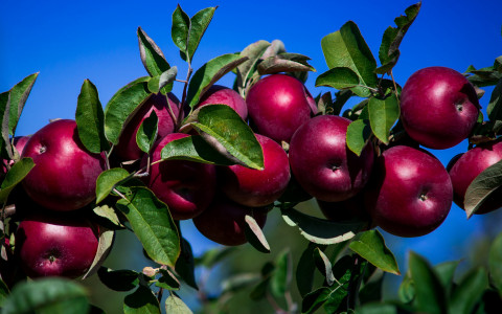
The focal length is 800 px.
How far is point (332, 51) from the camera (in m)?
0.74
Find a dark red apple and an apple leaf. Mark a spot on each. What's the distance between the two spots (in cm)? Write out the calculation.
Dark red apple: at (61, 167), depth ~ 65.3 cm
Apple leaf: at (320, 227), depth ~ 71.7 cm
Offset in the image plane ~ 22.3 cm
Depth offset = 71.7 - 65.3 = 6.4 cm
Total distance = sqrt(offset in the image plane**2 + depth offset**2) = sqrt(22.3**2 + 6.4**2) = 23.2 cm
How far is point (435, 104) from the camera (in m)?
0.68
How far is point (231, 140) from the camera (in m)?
0.64
